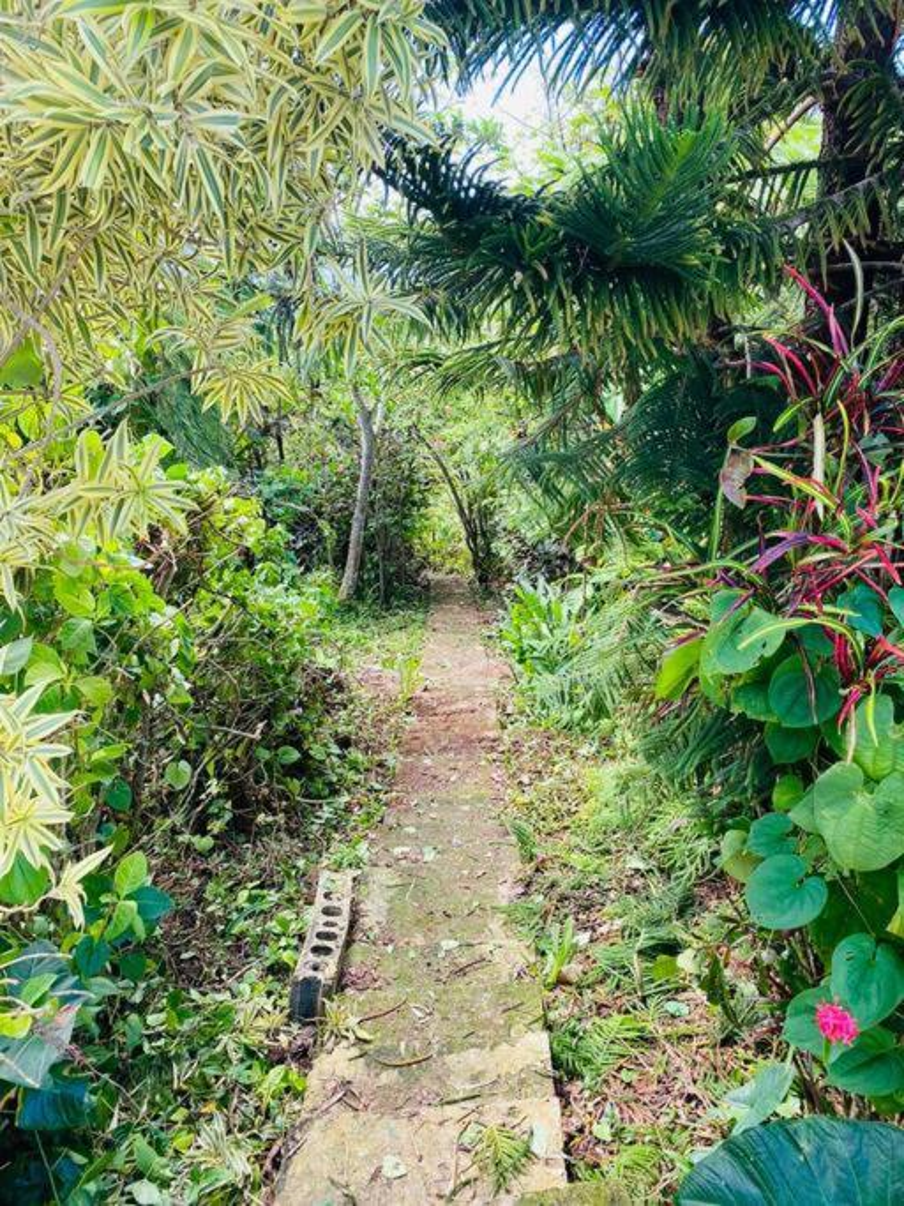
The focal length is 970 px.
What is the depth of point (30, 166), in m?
1.724
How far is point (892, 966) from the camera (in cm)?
179.7
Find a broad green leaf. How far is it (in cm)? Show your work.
Location: (784, 894)
Opposite edges: (745, 892), (827, 896)
Size in the image = √((827 - 745)² + (896 - 892)²) = 82 px
Real size ≈ 16.1 cm
Depth = focal length × real size / size in the image = 970 × 16.1 / 82 = 190.5 cm
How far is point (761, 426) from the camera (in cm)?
254.3
